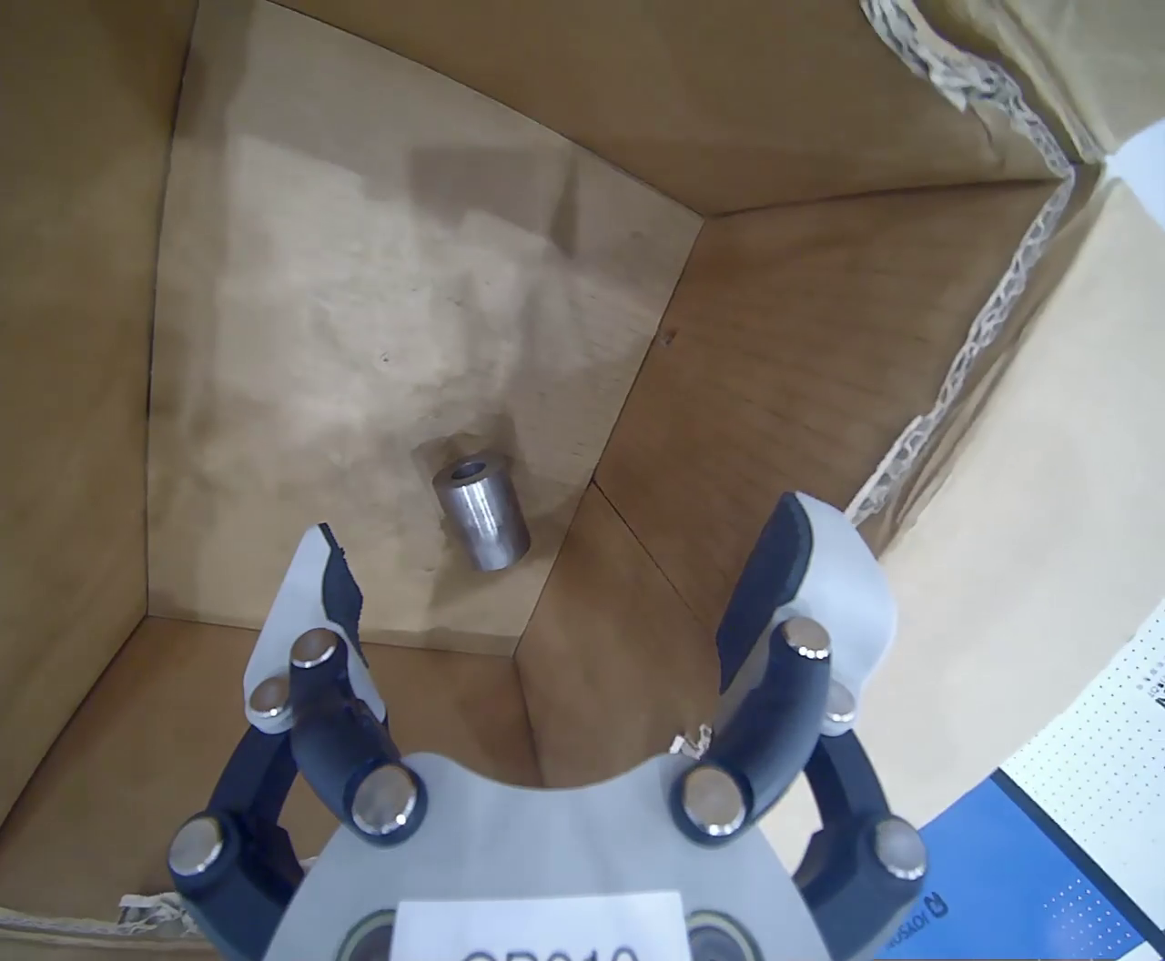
Q1. To pick up the metal sleeve at (481, 518), how wide is it across?
A1. Approximately 1.3 inches.

Q2. length the metal sleeve at (481, 518) please
A2. Maybe 2.3 inches.

Q3. depth from camera for the cardboard box at (817, 320)
A3. That's 5.7 inches.

